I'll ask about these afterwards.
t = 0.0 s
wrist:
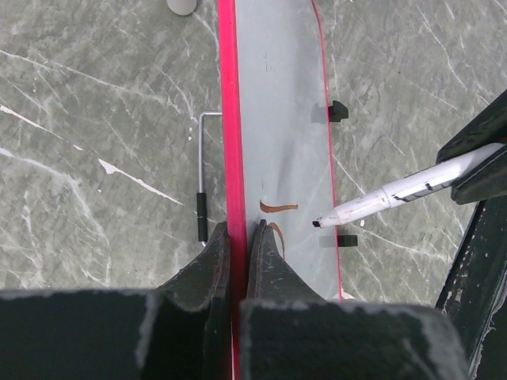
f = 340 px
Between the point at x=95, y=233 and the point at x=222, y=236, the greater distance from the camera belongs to the point at x=95, y=233.
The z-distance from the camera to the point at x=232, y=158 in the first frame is 12.9 cm.
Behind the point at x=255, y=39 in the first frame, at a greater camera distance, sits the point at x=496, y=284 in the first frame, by 26.7 cm.
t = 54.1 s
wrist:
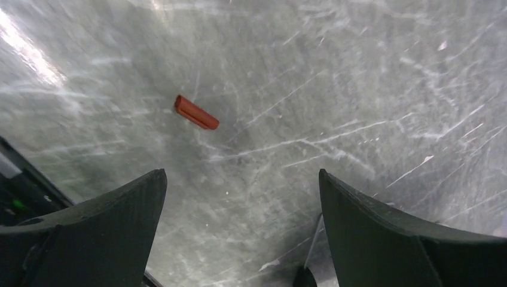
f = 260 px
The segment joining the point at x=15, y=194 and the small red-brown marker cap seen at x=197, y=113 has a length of 14.9 cm.
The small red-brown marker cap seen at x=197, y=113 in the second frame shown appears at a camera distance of 22.0 cm.
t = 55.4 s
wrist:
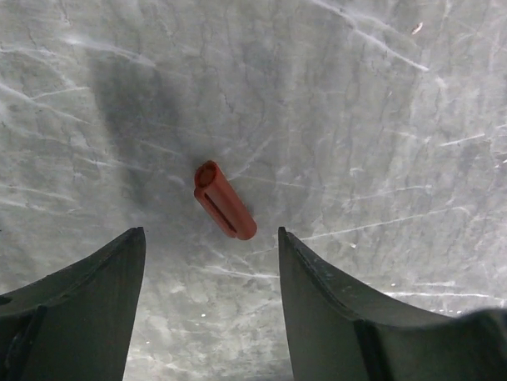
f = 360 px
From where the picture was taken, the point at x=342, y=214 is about 18.3 cm away.
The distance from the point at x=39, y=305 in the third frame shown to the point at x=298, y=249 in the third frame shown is 7.5 cm.
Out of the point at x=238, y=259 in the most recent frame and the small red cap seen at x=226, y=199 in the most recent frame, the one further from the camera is the point at x=238, y=259 in the most recent frame.
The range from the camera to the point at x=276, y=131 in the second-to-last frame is 27.1 cm.
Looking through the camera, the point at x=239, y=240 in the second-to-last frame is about 31.8 cm away.
